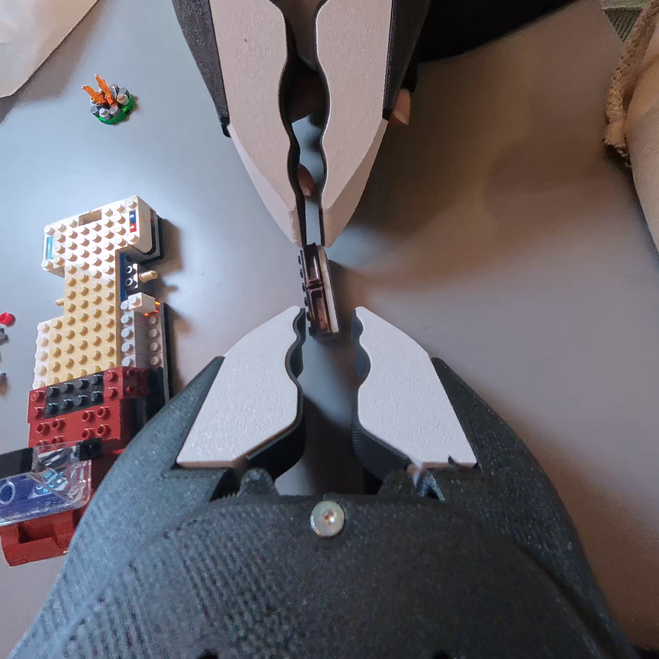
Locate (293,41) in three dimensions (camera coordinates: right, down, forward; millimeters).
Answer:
(-14, -110, 105)

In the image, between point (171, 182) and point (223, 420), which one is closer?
point (223, 420)

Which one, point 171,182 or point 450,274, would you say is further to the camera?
point 171,182

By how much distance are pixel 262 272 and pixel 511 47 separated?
213mm

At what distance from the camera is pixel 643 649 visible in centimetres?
9.9

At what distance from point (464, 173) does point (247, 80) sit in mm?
121

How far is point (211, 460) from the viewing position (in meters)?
0.063

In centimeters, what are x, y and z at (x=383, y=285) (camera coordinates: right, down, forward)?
(2.9, -2.4, 15.0)

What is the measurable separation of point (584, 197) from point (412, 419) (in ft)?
0.528

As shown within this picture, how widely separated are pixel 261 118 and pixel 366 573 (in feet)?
0.468

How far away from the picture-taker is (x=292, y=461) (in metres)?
0.075

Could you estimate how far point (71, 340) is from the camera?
15.0cm

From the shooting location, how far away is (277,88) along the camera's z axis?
0.106m

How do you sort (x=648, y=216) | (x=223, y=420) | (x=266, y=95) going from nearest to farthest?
1. (x=223, y=420)
2. (x=266, y=95)
3. (x=648, y=216)

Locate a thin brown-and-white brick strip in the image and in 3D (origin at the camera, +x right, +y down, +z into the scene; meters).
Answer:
(319,292), at (-0.005, -0.018, 0.138)

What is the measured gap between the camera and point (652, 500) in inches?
4.31

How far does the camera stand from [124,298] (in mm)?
158

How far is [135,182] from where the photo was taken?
0.650 feet
